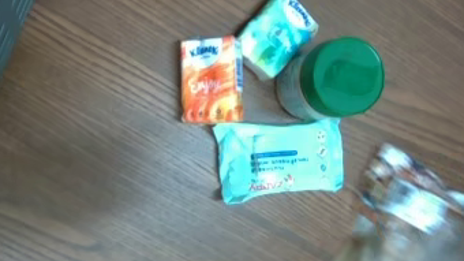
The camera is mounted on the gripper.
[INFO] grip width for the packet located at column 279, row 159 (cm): 6
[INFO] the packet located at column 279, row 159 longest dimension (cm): 12
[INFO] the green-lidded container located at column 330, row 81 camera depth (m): 0.34
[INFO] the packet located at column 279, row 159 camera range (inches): 17
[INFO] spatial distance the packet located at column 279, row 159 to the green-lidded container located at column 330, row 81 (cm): 11
